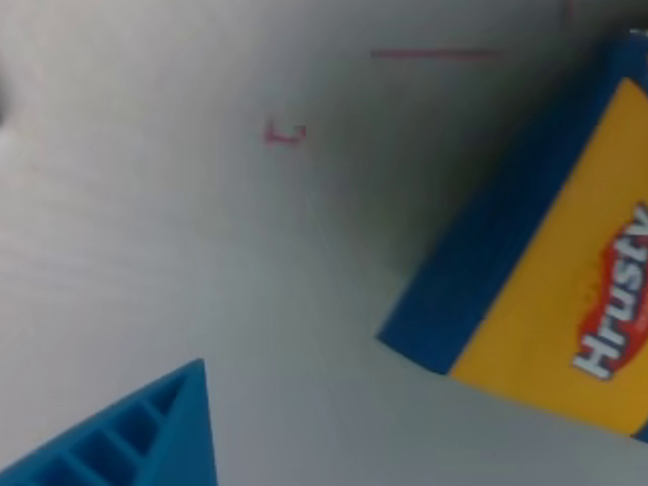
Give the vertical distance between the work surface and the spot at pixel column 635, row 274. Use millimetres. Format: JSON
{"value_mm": 34}

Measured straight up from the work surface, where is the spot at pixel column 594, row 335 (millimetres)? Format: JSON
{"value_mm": 34}

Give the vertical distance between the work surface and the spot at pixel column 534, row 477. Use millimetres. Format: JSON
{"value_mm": 0}

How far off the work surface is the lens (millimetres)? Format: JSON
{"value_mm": 317}

